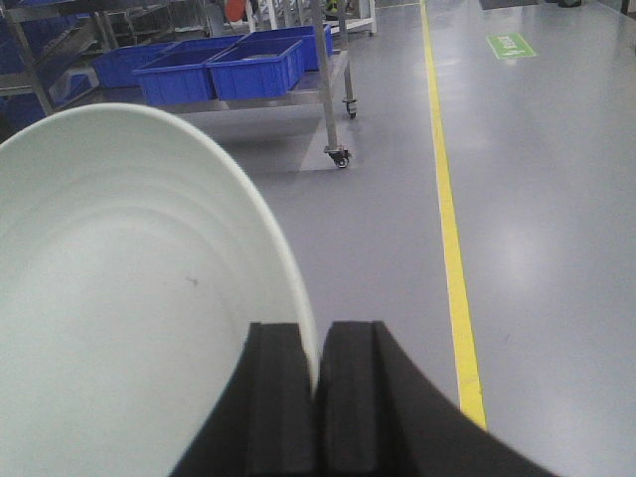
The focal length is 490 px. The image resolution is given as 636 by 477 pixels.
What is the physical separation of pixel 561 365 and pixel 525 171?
109.9cm

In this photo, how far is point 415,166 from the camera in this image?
7.689ft

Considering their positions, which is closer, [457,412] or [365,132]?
[457,412]

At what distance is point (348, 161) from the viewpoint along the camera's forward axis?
95.60 inches

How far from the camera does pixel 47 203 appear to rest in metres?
0.174

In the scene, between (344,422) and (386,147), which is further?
(386,147)

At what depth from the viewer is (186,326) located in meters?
0.163

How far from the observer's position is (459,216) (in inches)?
75.57

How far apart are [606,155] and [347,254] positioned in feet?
4.581

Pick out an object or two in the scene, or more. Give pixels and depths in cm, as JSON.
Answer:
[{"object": "green plate", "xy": [120, 299], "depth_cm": 17.0}]

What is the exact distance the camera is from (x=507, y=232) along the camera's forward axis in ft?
5.945

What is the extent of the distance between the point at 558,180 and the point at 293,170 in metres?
1.229

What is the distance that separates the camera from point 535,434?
1.144 m

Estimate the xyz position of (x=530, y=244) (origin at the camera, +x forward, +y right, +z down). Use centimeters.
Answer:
(172.8, 74.3, 7.9)

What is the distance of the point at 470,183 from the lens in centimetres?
212.9

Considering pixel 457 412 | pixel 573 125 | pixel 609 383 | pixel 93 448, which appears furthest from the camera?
pixel 573 125

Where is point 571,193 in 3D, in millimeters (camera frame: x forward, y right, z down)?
(2034, 1044, -119)

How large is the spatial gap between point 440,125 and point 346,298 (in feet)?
4.876
